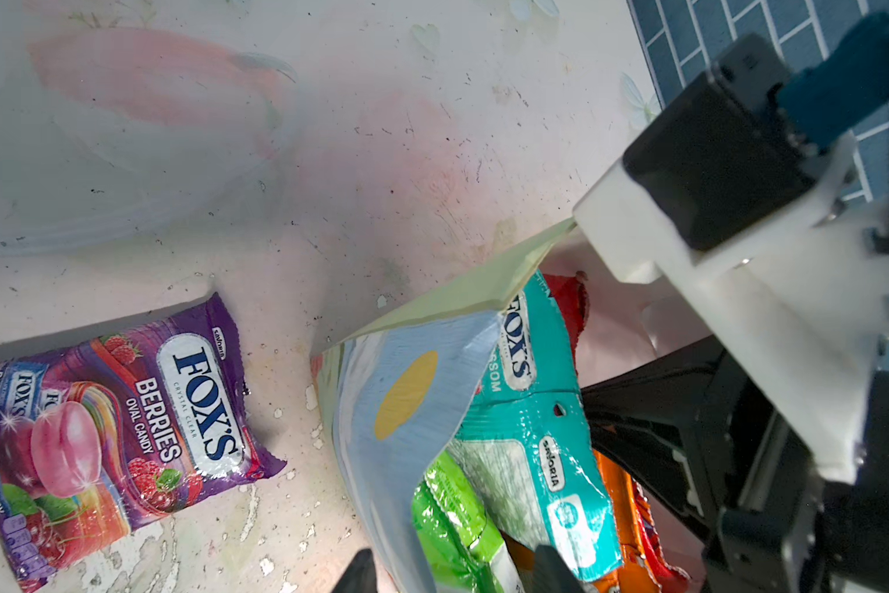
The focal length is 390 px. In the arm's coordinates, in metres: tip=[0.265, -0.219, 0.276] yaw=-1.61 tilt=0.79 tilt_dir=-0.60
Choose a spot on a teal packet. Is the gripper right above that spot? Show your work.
Teal packet: at (520, 447)
Going straight down, the gripper lands at: (306, 448)
Offset right in the picture: about 0.049 m
Offset up in the picture: about 0.017 m
Picture right, in the arm's axes = (cos(yaw), sin(yaw)) = (cos(-1.61), sin(-1.61)) = (-0.039, -0.999)
Picture up, in the arm's axes = (-sin(yaw), cos(yaw)) = (0.999, -0.039)
Move = offset right * picture right + offset up * picture up = 0.049 * (-0.039, -0.999) + 0.017 * (0.999, -0.039) = (0.015, -0.050) m
Goal = tip + move = (0.265, -0.219) + (0.015, -0.050) = (0.280, -0.269) m
Distance to move = sqrt(0.015^2 + (-0.050)^2) = 0.052 m
Lined up (within 0.02 m)? 0.052 >= 0.02, so no
